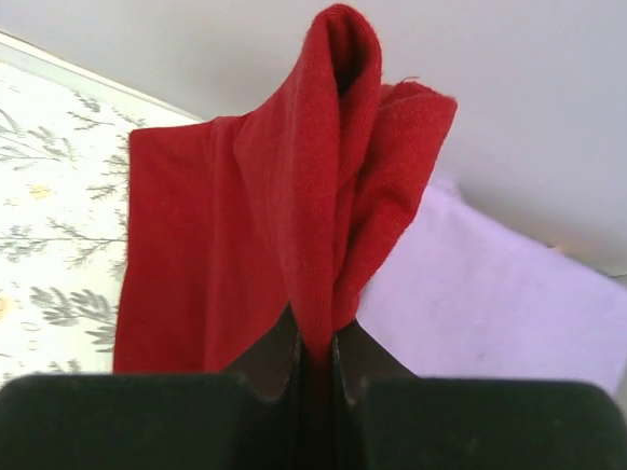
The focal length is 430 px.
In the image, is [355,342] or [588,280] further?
[588,280]

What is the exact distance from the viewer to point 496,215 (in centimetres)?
33.9

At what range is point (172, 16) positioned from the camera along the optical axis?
8.73 inches

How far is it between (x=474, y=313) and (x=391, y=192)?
0.212 metres

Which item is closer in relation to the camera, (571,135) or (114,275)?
(571,135)

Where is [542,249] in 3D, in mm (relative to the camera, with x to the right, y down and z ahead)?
(175, 11, 318)

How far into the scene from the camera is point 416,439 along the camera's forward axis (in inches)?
1.19

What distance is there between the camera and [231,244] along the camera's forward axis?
20.1cm

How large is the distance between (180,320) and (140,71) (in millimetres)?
165

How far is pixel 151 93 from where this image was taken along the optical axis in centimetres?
30.7

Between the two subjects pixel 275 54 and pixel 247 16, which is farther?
pixel 275 54

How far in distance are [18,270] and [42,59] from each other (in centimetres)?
14.5

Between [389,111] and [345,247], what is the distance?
0.126 feet

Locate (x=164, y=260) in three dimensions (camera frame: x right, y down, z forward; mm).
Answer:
(-94, 16, 270)

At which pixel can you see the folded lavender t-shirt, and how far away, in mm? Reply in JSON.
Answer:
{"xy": [495, 293], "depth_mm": 298}

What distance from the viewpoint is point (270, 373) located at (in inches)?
3.10

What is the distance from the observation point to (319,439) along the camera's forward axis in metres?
0.083

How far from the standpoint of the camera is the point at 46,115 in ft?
0.928

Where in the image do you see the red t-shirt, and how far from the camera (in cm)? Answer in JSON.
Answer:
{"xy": [226, 240], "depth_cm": 20.4}
